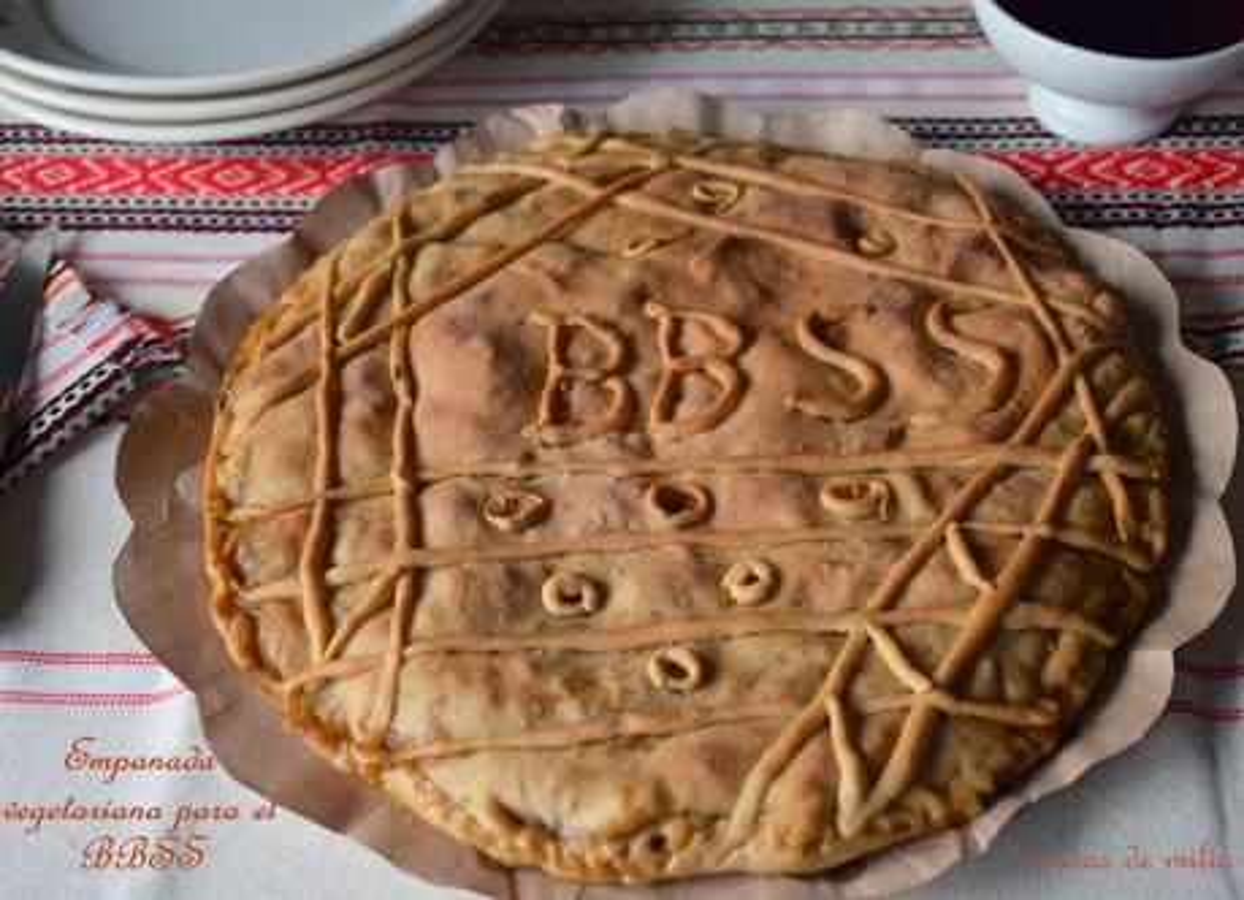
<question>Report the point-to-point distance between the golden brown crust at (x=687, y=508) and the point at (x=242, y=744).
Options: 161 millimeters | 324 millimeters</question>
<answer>161 millimeters</answer>
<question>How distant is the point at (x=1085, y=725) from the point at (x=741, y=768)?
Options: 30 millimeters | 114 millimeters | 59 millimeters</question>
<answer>114 millimeters</answer>
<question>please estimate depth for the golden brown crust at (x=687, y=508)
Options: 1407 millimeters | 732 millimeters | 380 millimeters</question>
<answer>732 millimeters</answer>
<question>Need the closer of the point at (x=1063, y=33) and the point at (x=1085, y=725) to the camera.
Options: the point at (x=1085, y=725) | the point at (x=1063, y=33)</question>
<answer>the point at (x=1085, y=725)</answer>
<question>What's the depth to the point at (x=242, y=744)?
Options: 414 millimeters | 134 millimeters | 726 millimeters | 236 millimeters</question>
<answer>726 millimeters</answer>
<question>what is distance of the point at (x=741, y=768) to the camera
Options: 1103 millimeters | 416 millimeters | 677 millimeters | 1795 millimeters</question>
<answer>677 millimeters</answer>
